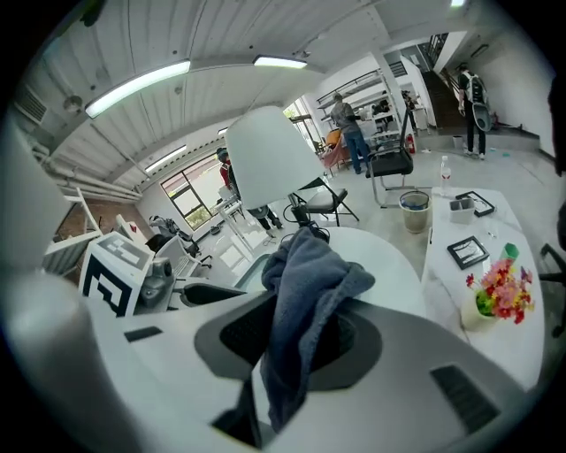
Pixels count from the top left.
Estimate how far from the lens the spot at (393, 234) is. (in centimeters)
The camera is 97.2 cm from the spot at (393, 234).
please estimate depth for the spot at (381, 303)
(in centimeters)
About 17.3 cm.
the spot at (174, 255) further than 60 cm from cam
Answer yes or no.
Yes.
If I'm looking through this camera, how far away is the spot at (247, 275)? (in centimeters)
40.6 cm or so.
